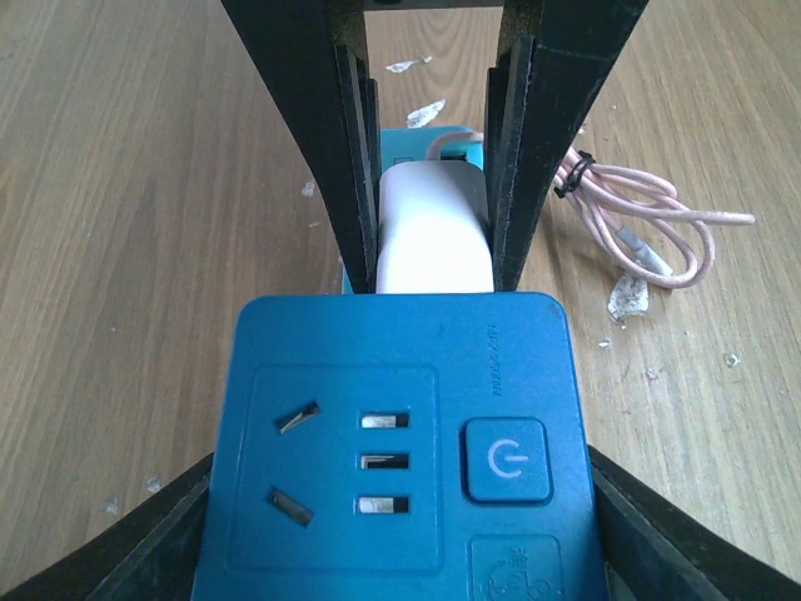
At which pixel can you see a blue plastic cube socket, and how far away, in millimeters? (401, 438), 76 mm
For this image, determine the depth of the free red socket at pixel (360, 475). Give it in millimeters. No free red socket in this image
